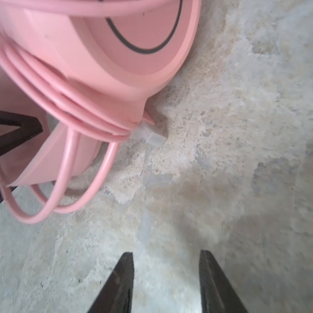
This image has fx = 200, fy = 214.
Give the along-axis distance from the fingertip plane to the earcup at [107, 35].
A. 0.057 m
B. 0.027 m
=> B.
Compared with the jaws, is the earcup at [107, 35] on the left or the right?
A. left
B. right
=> A.
